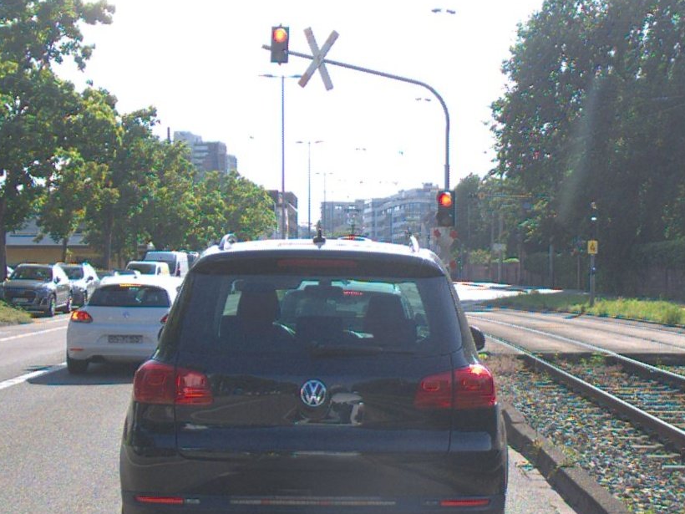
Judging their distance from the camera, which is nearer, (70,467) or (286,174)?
(70,467)

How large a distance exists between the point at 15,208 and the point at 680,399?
1535 inches

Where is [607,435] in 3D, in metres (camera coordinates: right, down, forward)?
(2.50, 1.61, 12.62)

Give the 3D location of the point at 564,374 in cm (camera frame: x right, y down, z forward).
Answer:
(315, 158, 1901)

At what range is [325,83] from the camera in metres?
29.1

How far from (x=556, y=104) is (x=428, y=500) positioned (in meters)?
69.6

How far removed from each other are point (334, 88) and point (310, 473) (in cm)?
2343

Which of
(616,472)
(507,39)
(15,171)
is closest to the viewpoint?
(616,472)

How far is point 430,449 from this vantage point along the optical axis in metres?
5.77

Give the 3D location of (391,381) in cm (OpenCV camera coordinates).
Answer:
(21, 51, 577)

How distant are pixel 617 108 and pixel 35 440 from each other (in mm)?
59731

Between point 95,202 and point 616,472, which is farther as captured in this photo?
point 95,202

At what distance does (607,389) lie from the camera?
59.2 ft

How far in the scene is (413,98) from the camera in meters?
36.2

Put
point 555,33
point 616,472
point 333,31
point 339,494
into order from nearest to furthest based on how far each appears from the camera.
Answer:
point 339,494 < point 616,472 < point 333,31 < point 555,33

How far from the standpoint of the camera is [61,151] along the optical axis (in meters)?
55.7

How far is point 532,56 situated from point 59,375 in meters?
54.6

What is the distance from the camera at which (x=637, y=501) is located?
29.4 feet

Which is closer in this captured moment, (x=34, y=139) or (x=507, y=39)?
(x=34, y=139)

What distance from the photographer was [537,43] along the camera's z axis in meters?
69.5

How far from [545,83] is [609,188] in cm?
708

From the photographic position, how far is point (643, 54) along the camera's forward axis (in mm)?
69026

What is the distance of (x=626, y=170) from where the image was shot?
6753 cm
